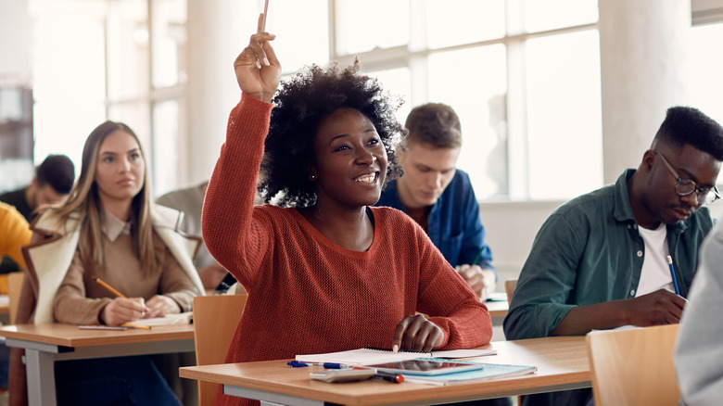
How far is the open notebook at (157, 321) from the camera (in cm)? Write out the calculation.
Opposite edges: (123, 326), (192, 316)
Actual span: about 24.7 cm
Span in the image = sqrt((192 - 123)^2 + (326 - 316)^2) = 70 px
Focal length: about 840 px
Distance = focal length * actual span / span in the image = 840 * 24.7 / 70 = 296.4 cm
